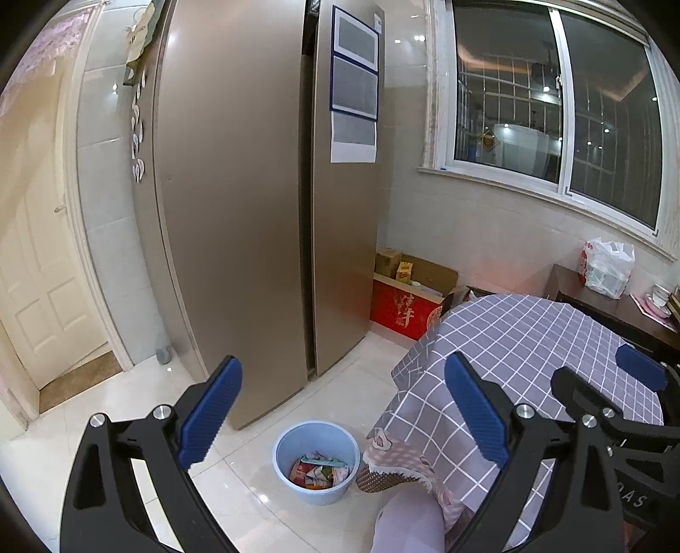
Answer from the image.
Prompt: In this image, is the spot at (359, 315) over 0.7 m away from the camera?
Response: yes

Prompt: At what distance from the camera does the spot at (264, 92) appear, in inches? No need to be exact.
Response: approx. 21 in

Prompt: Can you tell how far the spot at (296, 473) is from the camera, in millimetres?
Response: approx. 698 mm

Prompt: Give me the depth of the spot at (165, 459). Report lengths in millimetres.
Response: approx. 47 mm

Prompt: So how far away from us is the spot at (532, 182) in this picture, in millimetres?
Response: approx. 1022 mm

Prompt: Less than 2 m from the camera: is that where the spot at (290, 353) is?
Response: yes

